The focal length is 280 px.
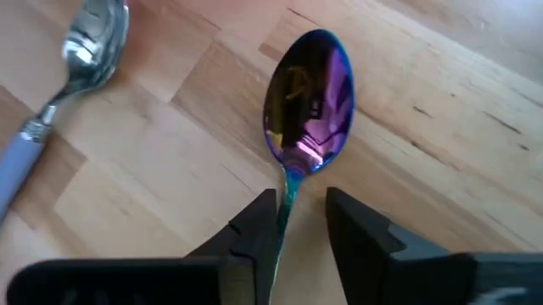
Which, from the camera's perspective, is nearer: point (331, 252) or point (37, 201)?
point (331, 252)

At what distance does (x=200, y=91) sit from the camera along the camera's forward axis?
5.19 inches

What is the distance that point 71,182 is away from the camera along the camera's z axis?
0.137 metres

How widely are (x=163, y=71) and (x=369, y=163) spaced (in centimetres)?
10.7

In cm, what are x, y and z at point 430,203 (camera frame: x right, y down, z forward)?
(6.1, 2.0, 10.9)

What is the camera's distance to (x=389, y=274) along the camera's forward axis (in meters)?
0.058

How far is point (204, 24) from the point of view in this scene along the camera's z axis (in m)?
0.136

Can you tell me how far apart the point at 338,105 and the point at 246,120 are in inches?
1.75

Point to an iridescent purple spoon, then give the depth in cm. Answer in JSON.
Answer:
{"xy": [309, 101], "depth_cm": 10.1}

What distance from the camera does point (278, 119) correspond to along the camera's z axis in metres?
0.104

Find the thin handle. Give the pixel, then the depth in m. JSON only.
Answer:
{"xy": [287, 199], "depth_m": 0.115}

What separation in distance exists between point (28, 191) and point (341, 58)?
0.165 meters

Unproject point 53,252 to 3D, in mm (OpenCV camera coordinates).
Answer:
(-109, 49, 133)

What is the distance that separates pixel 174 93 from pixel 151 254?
0.076 metres

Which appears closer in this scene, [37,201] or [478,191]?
[478,191]

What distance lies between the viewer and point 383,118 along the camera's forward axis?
116 millimetres

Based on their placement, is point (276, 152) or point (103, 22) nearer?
point (276, 152)

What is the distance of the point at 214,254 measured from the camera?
0.191ft

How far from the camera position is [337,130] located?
101 millimetres
